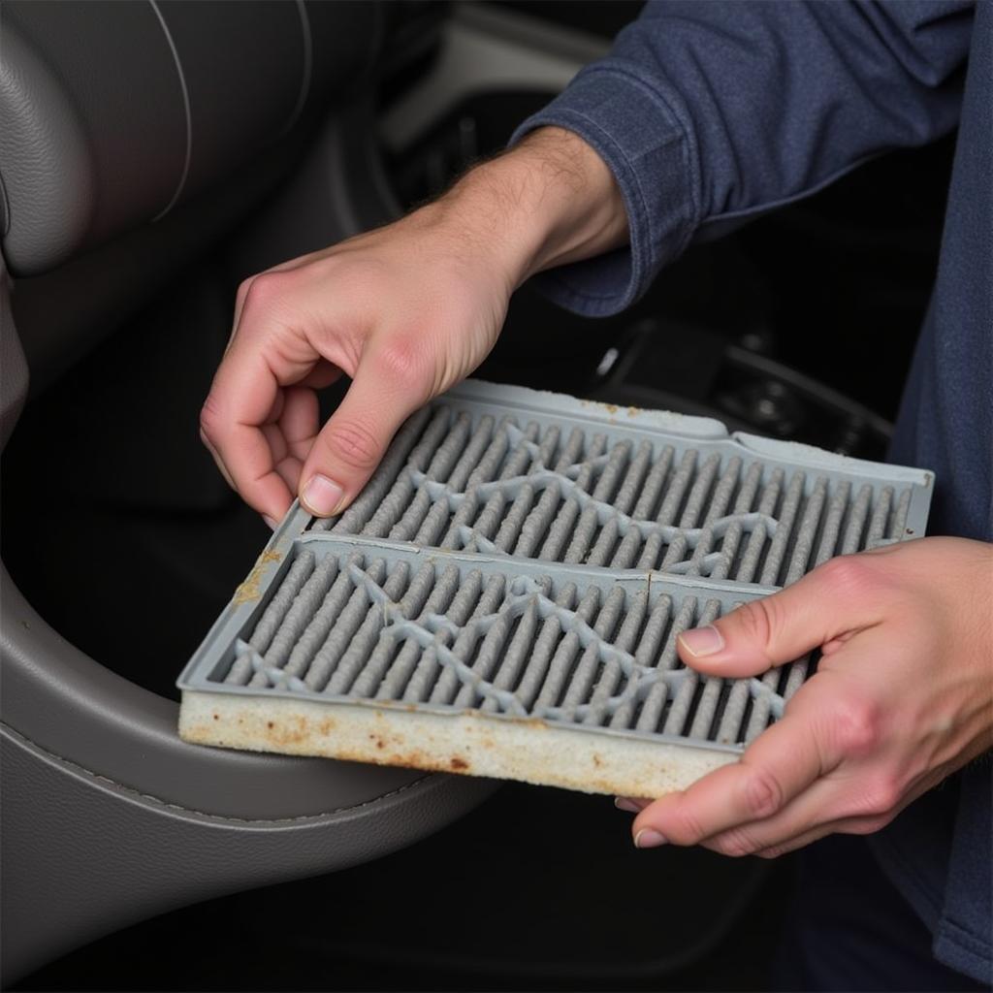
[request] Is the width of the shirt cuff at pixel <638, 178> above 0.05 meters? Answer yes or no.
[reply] yes
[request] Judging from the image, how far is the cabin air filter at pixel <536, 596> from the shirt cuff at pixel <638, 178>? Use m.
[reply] 0.217 meters
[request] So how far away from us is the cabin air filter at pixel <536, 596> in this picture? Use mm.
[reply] 710 millimeters
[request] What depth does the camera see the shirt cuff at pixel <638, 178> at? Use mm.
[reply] 850 millimeters
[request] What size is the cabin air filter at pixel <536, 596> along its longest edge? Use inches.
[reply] 10.2 inches
